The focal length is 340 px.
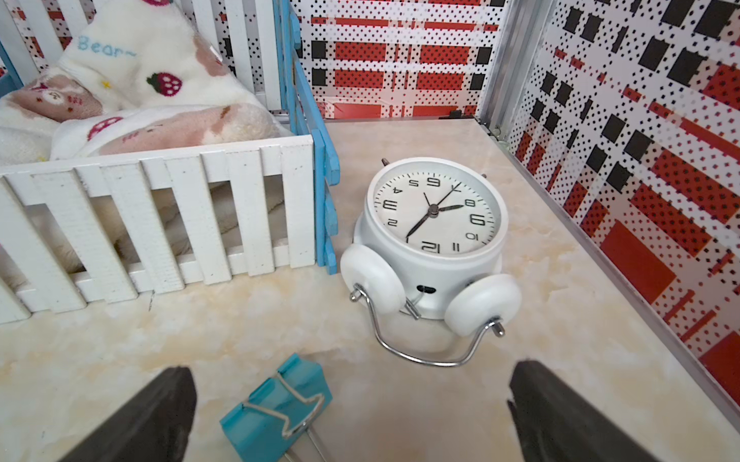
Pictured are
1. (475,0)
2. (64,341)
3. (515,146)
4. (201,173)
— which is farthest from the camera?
(515,146)

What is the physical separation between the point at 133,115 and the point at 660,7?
44.4 centimetres

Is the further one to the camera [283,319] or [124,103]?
[124,103]

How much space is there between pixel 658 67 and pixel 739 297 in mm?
185

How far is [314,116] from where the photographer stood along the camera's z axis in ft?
0.74

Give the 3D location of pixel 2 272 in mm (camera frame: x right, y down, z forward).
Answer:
(-223, 23, 194)

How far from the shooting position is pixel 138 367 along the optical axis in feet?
0.67

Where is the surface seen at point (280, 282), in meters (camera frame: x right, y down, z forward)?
(-0.068, 0.035, 0.256)

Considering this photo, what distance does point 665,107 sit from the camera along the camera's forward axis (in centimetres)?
30.7

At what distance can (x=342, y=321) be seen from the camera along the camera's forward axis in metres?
0.24

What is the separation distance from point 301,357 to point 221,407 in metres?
0.05

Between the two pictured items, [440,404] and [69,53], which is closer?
[440,404]

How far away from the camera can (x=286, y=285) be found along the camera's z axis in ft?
0.84

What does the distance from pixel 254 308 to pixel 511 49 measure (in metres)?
0.45

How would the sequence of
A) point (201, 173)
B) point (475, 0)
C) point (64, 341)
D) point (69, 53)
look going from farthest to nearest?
point (475, 0) → point (69, 53) → point (64, 341) → point (201, 173)

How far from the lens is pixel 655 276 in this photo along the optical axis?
335mm

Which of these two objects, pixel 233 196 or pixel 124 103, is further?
pixel 124 103

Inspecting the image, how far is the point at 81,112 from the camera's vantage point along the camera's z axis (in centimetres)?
31.1

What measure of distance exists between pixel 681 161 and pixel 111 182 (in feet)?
1.39

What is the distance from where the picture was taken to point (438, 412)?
207 millimetres

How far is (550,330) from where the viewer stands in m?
0.25

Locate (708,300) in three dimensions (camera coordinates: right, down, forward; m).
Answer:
(0.268, 0.050, 0.296)

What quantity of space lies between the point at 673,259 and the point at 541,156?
191 millimetres
